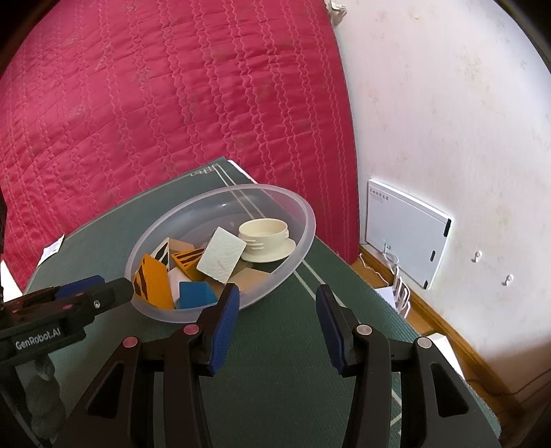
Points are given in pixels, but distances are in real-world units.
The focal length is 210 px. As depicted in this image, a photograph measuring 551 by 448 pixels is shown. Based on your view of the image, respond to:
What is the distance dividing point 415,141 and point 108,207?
1.002m

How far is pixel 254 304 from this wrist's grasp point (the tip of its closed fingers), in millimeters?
63

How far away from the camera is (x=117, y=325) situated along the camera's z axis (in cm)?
17.6

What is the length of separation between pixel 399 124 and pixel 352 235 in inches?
22.87

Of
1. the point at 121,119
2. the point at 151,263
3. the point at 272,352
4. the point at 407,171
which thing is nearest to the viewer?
the point at 272,352

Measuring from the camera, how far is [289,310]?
0.563ft

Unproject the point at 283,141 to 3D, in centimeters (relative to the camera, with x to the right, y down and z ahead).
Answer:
(2.4, -30.5, 65.7)

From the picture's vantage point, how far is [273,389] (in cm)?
11.9

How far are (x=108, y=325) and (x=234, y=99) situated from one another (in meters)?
0.634

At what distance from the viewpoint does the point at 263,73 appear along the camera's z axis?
0.527 m

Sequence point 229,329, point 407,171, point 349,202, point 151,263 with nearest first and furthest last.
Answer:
1. point 229,329
2. point 151,263
3. point 407,171
4. point 349,202

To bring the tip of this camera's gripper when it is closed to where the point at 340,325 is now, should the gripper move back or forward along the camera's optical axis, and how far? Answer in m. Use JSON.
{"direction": "back", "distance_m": 0.049}

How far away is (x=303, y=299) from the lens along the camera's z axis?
0.177m

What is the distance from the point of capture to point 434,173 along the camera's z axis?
1.655 feet

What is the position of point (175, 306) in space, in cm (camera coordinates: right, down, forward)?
(-8.9, 6.5, 16.7)

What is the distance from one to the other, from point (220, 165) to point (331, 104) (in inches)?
18.25

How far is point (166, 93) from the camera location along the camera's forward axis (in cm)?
45.4

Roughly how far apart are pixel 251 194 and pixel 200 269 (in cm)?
16.7

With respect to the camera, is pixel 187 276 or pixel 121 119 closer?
pixel 187 276

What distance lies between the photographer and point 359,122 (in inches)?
27.71

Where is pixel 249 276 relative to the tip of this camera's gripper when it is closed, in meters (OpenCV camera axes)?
(-0.024, 0.000, 0.048)

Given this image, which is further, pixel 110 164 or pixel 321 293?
pixel 110 164

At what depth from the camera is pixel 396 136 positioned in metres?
0.584

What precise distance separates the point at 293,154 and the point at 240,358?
663 millimetres

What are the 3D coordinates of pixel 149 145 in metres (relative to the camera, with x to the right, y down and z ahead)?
(-0.373, -0.261, 0.511)

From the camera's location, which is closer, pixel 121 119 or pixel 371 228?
pixel 121 119

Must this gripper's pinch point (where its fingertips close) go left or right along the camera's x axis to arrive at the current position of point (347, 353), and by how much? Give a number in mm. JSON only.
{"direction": "right", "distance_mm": 25}
